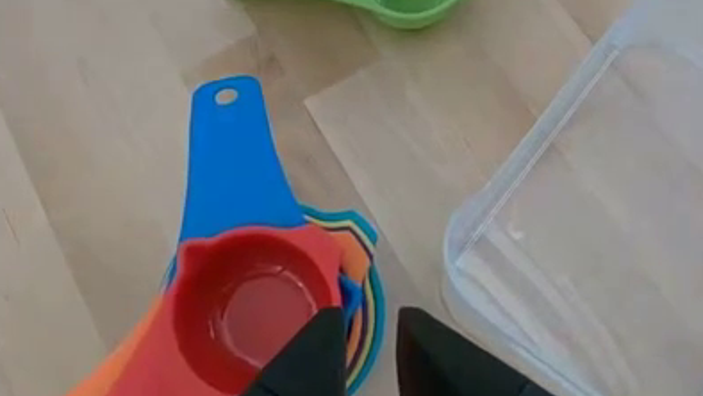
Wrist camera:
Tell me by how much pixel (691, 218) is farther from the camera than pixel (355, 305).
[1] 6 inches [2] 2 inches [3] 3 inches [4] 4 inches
[3] 3 inches
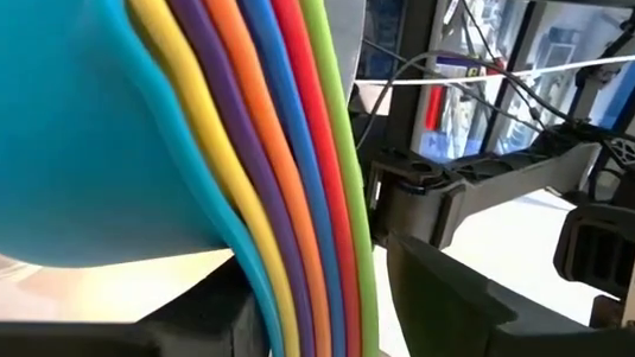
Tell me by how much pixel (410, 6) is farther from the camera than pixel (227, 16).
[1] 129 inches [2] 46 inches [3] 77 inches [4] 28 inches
[4] 28 inches
